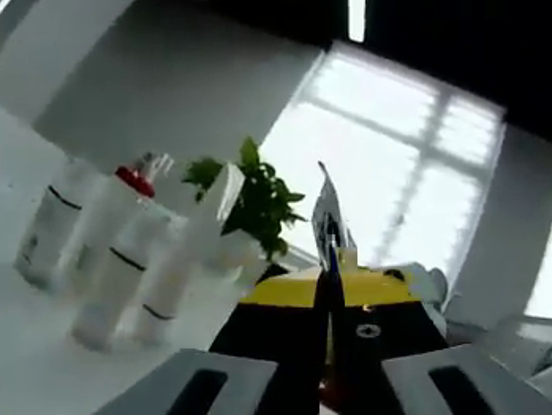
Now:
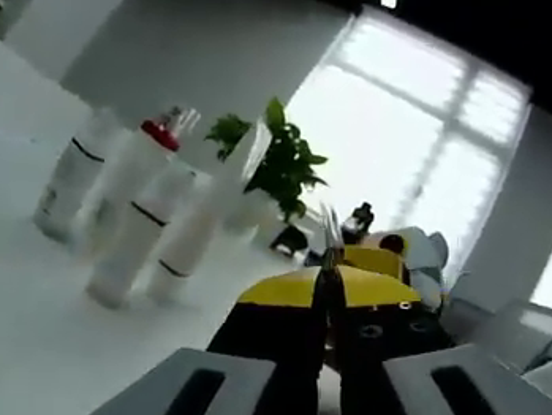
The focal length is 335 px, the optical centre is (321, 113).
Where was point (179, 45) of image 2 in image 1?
[152, 88]
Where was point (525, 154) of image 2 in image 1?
[504, 173]
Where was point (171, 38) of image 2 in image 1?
[144, 82]
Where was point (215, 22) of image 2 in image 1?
[187, 64]
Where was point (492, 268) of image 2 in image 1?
[481, 287]
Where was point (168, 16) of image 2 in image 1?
[140, 59]
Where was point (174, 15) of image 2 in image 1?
[146, 57]
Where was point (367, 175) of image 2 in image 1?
[347, 208]
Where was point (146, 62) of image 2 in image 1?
[120, 106]
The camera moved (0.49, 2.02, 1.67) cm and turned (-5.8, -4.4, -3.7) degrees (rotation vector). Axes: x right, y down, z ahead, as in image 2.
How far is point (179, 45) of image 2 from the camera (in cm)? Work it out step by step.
Same point in image 1: (152, 88)
Lens distortion: too large to triangulate
Depth by eye ≈ 281.0 cm
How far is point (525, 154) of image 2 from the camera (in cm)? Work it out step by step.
Same point in image 1: (504, 173)
Lens distortion: too large to triangulate
Depth by eye ≈ 228.9 cm
